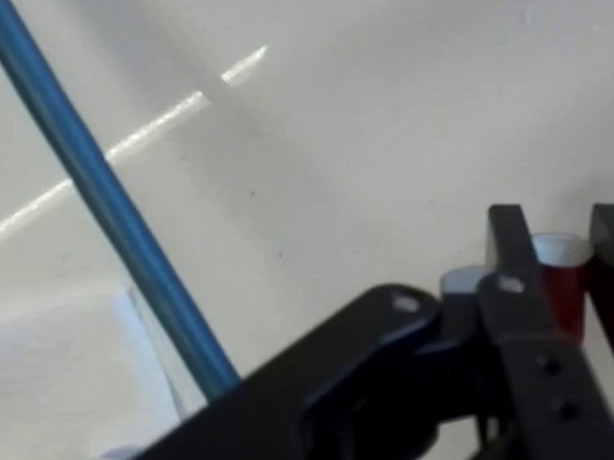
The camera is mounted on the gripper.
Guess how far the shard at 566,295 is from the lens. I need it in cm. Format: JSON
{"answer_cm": 15.4}
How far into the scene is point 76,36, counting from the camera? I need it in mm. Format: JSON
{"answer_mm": 199}
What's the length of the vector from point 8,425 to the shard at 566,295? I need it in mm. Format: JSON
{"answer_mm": 195}
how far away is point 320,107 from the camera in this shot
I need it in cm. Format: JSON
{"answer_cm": 20.1}
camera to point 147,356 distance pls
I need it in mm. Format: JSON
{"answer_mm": 247}
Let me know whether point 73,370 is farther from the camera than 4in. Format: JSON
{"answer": true}
